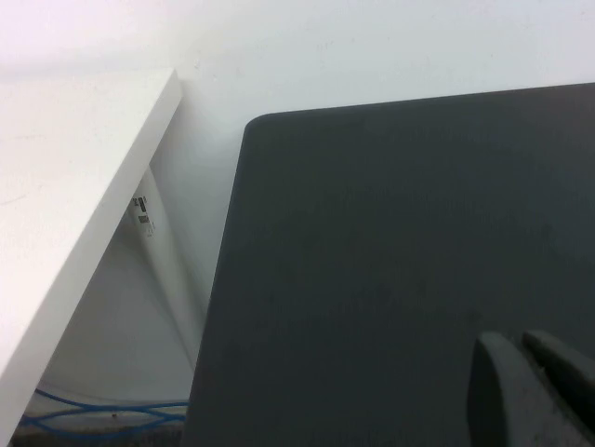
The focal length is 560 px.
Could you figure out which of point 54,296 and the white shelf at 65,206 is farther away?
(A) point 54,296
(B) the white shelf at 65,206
B

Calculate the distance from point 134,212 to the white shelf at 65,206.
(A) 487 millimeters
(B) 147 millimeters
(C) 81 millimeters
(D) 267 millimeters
B

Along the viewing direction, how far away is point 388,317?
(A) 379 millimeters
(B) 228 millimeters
A

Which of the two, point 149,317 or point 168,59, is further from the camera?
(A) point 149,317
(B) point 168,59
A

